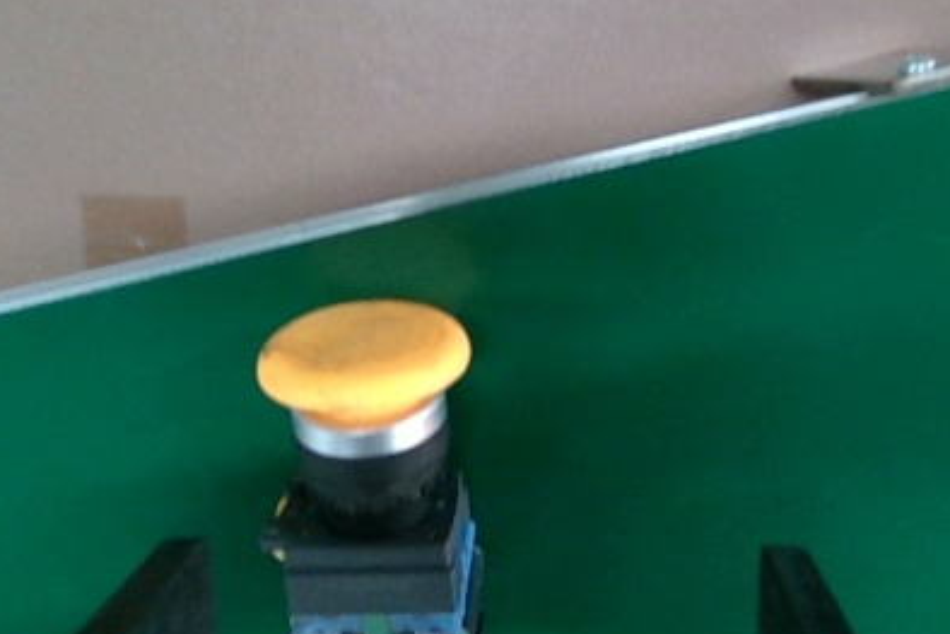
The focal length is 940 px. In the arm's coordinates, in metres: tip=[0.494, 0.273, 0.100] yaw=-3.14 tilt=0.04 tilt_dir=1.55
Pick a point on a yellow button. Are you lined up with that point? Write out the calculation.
Yellow button: pixel (370, 495)
Spot straight below the gripper: (504, 482)
Offset right in the image ≈ -0.023 m
Offset up in the image ≈ 0.010 m
Image right, in the arm's axes = (cos(yaw), sin(yaw)) = (cos(-3.14), sin(-3.14)) = (-1.000, -0.002)
Image up, in the arm's axes = (-sin(yaw), cos(yaw)) = (0.002, -1.000)
Move = offset right × image right + offset up × image up = -0.023 × (-1.000, -0.002) + 0.010 × (0.002, -1.000) = (0.023, -0.010) m
Target = tip + move = (0.494, 0.273) + (0.023, -0.010) = (0.517, 0.263) m
Length of the move = √(0.023² + (-0.010)²) = 0.025 m
Lined up (within 0.02 m)? 0.025 ≥ 0.02, so no
